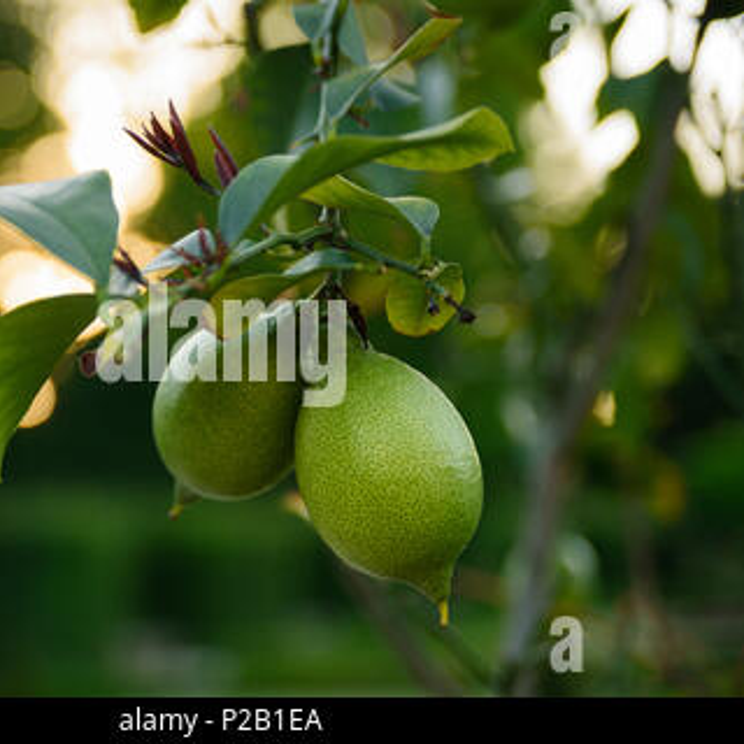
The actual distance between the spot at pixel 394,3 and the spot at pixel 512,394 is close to 28.4 cm.
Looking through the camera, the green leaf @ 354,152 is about 37.9 cm away.
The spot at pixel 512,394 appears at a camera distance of 95.7 cm.
